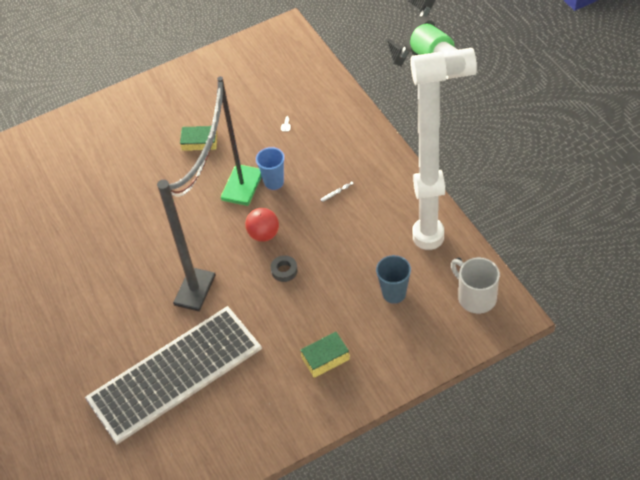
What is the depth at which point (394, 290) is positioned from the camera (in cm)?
225.1

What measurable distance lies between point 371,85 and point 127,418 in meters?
2.132

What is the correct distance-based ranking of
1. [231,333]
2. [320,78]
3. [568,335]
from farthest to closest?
[568,335] > [320,78] > [231,333]

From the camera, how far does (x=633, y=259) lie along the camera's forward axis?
3440mm

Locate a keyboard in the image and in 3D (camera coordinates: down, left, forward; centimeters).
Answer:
(172,374), at (28.1, 30.9, 222.2)

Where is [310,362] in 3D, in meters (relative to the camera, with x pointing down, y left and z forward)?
(0.253, 0.020, 2.192)

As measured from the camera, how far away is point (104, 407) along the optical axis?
218.7 centimetres

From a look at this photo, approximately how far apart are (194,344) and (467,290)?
1.933 ft

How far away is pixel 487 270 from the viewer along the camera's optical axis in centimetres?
227.4

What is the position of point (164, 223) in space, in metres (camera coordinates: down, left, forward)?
(-0.039, 0.364, 2.484)

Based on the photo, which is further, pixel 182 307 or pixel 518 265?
pixel 518 265

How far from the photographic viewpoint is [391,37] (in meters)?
4.136

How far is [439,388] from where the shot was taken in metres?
2.185

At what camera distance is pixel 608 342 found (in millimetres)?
3266

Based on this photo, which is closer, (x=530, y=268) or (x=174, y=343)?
(x=174, y=343)

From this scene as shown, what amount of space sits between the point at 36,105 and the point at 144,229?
5.859ft

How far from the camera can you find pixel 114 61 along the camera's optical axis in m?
4.170

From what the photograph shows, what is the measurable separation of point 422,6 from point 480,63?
5.937 feet
